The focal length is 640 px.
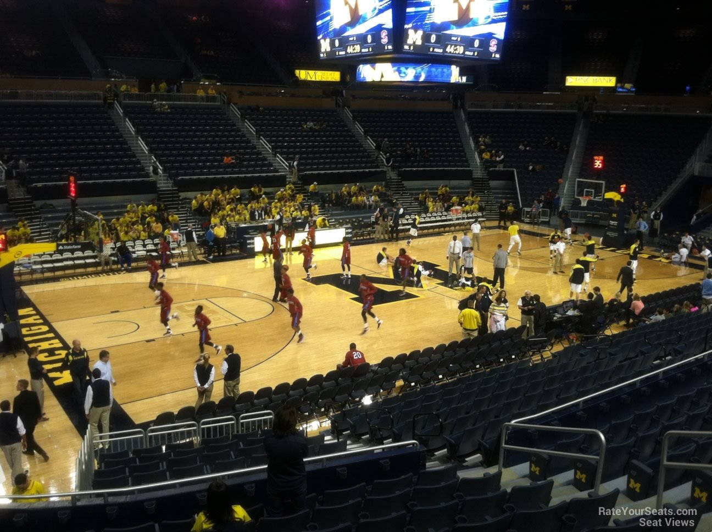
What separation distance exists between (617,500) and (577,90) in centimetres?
4206

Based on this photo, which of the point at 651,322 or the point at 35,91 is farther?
the point at 35,91

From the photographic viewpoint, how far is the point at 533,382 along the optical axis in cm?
1035

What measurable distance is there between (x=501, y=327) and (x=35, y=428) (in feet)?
33.9

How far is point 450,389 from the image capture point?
427 inches

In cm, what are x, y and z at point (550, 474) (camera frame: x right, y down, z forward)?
(212, 227, 697)

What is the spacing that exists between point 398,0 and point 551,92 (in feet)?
74.0

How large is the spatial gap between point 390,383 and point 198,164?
22324mm

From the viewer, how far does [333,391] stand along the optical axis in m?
11.6

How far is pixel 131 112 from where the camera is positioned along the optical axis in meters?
33.6

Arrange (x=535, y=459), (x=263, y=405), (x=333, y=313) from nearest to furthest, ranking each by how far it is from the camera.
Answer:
(x=535, y=459), (x=263, y=405), (x=333, y=313)

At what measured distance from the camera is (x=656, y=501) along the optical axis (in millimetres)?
5336

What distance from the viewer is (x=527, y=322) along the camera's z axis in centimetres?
1609

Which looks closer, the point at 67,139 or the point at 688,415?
the point at 688,415

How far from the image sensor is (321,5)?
1158 inches

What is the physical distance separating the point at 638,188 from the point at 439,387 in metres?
28.1

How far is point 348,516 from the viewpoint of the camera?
553 cm

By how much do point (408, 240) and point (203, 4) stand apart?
85.6 feet

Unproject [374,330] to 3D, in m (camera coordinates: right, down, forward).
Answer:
(0.50, 1.69, 16.84)

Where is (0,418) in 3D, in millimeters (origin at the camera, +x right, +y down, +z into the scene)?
(-5046, 2166, 9086)

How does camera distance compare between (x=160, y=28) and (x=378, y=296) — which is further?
(x=160, y=28)

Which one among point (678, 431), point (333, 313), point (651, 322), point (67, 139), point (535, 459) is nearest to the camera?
point (678, 431)

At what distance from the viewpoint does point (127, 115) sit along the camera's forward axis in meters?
33.2
